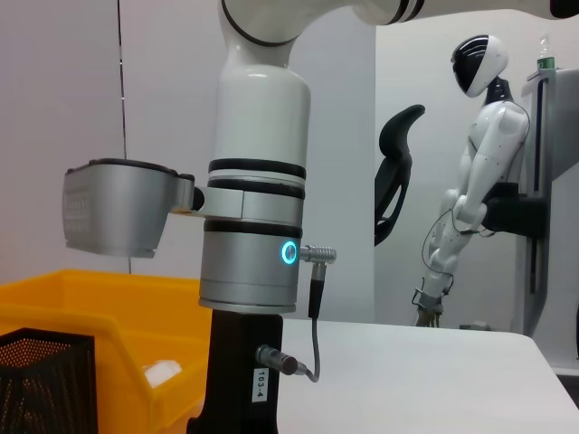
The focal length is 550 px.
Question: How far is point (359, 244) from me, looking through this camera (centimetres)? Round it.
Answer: 86 centimetres

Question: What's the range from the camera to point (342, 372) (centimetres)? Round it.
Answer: 62 centimetres

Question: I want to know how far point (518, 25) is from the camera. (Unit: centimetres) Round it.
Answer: 229 centimetres

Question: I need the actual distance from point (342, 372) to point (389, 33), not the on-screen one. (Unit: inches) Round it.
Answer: 80 inches

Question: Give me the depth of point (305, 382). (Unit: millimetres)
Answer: 598 millimetres

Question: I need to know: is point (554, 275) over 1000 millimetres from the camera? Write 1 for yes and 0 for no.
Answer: 1

